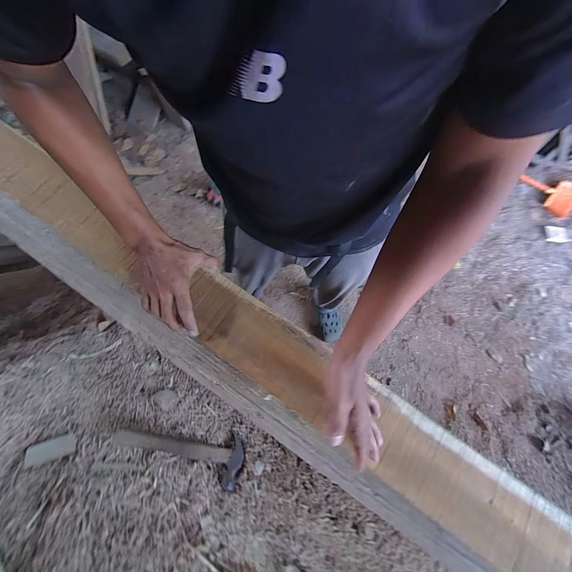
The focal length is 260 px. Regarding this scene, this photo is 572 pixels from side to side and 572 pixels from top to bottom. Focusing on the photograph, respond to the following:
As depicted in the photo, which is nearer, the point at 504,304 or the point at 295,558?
the point at 295,558

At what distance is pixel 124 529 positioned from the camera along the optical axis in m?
0.483

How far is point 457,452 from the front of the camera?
1.358 ft

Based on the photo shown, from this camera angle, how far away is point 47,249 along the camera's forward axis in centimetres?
55.1

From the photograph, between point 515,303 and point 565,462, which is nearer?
point 565,462

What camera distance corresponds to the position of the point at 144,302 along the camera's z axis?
449 mm

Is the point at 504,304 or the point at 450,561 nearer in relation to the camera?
the point at 450,561

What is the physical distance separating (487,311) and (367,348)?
4.522 ft

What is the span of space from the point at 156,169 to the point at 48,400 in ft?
4.659

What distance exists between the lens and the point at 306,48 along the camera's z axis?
146mm

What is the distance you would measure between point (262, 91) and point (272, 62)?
0.020 meters

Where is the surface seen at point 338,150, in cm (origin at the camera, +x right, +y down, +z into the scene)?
(4.2, -10.9, 21.1)

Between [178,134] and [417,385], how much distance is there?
6.448 feet

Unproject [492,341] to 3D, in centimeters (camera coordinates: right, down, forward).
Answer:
(101.2, 26.9, 129.1)

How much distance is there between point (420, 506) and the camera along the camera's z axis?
38.5cm

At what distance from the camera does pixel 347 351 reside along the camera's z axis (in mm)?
348

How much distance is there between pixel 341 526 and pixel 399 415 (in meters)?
0.262

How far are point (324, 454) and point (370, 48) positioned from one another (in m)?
0.528

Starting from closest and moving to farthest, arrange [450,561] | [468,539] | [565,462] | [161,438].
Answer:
1. [468,539]
2. [450,561]
3. [161,438]
4. [565,462]

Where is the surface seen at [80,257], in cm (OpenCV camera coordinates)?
(-42.4, -5.8, 54.3)

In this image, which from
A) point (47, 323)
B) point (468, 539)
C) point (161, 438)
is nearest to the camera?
point (468, 539)

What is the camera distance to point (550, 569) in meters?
0.369

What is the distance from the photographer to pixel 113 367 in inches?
24.29
